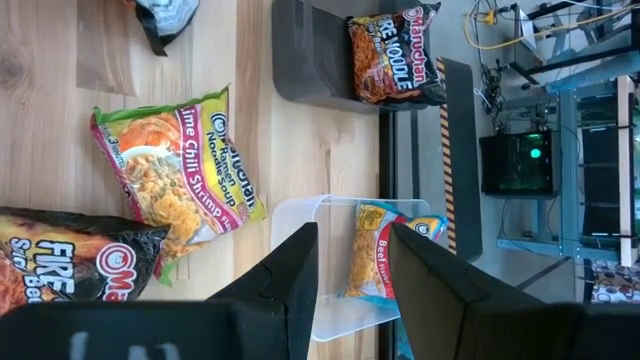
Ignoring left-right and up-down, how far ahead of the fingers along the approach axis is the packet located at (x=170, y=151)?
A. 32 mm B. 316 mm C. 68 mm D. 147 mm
D
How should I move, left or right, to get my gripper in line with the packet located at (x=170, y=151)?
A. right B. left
B
